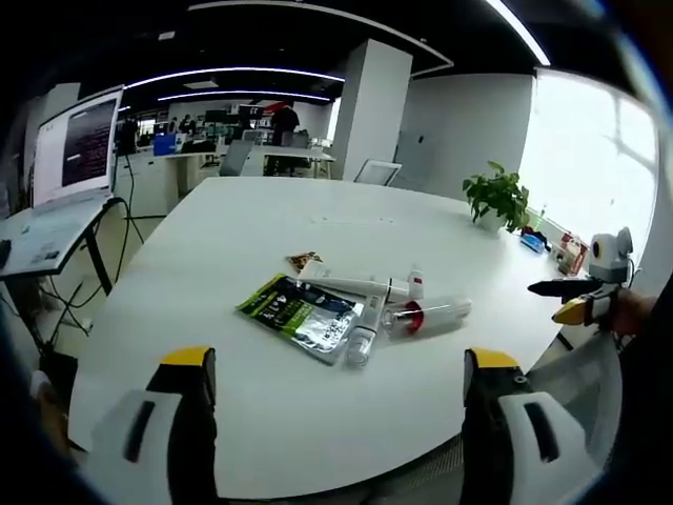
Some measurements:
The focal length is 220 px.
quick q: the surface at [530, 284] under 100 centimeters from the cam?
Yes
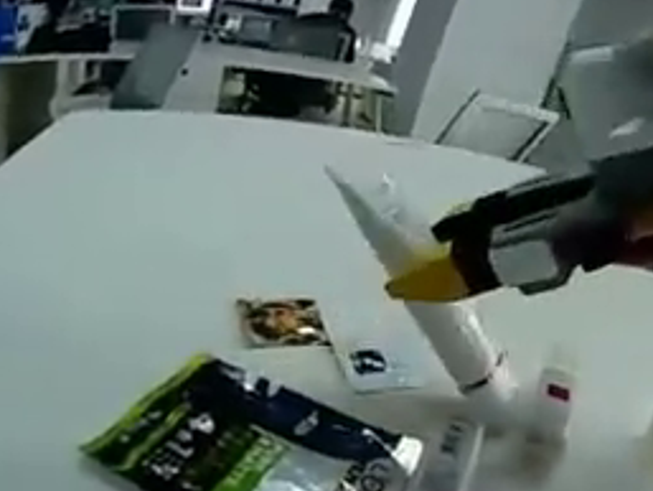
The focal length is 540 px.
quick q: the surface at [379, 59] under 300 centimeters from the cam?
No
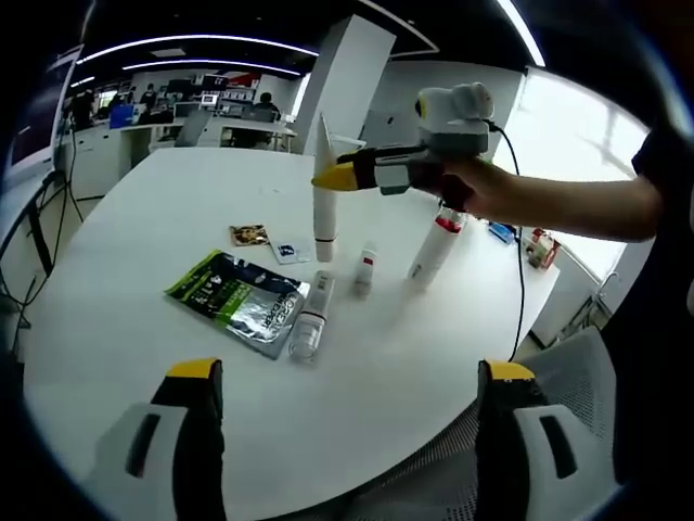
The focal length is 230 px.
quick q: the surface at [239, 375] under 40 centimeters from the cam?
Yes
